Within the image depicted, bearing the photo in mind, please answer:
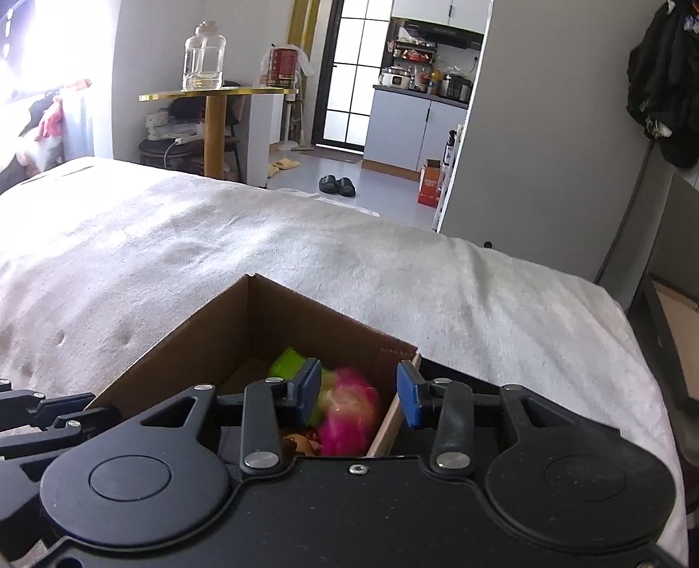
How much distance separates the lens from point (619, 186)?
1063 millimetres

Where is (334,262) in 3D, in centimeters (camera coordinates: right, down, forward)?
(-3.6, -3.5, 48.1)

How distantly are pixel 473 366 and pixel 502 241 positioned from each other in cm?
124.2

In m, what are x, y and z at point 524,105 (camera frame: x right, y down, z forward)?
(0.685, -0.749, 1.068)

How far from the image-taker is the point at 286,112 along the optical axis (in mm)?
2626

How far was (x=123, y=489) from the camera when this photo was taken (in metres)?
0.038

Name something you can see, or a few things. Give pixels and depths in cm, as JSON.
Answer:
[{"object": "pink doll", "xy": [350, 415], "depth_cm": 19.7}]

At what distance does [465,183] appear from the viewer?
133.8cm

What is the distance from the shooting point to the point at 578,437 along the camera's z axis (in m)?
0.055

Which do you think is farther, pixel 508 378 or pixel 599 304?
pixel 599 304

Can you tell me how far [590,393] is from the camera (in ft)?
1.021

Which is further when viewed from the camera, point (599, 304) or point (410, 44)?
point (410, 44)

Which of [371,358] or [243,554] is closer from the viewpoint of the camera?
[243,554]

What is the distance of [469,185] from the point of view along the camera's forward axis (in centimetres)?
133.3

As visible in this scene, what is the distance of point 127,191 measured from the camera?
1.979 feet

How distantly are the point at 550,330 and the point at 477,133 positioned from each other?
1090 millimetres

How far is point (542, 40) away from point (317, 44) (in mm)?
2287

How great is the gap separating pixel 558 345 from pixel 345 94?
2979 millimetres
